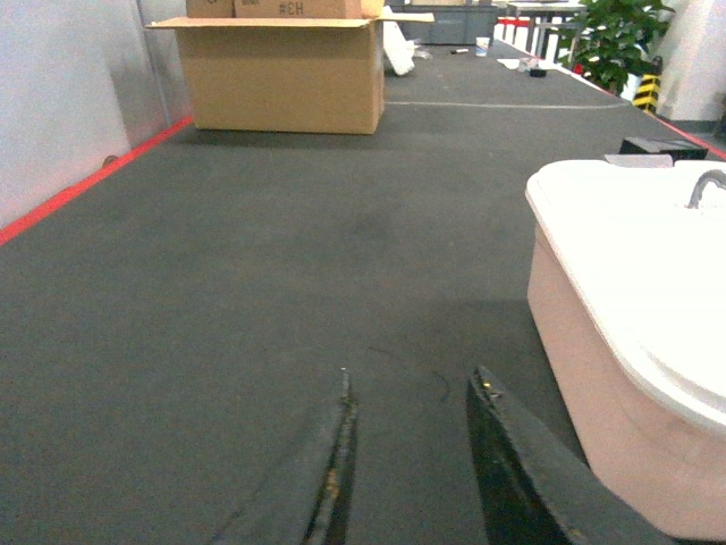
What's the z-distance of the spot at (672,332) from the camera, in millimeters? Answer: 243 mm
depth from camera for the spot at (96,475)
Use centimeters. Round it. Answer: 35 cm
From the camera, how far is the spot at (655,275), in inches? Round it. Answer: 11 in
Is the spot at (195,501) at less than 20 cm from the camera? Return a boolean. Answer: false
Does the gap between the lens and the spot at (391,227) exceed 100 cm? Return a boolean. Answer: false
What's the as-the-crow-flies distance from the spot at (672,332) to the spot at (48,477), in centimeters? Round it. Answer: 44 cm
